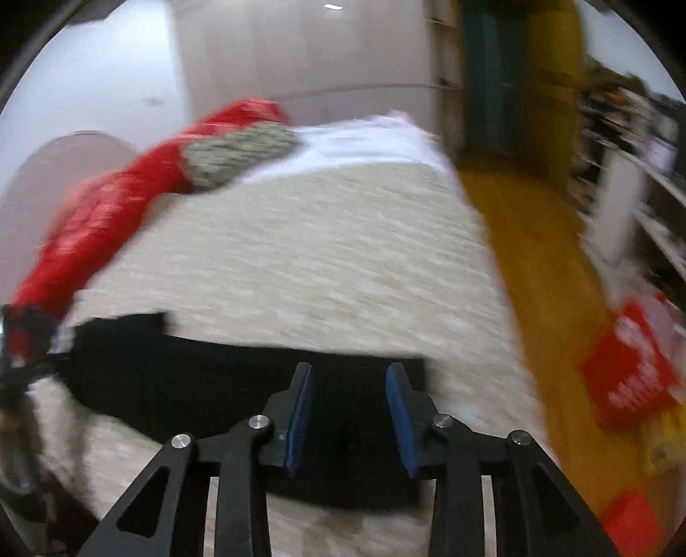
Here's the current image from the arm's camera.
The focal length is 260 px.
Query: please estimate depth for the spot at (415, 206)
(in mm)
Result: 426mm
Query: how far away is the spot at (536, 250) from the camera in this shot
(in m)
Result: 1.146m
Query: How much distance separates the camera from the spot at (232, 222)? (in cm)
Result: 49.0cm
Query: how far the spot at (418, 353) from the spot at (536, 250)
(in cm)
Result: 136.9cm
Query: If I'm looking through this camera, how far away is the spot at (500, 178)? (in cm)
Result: 189.0cm
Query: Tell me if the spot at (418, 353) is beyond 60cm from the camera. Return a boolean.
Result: false
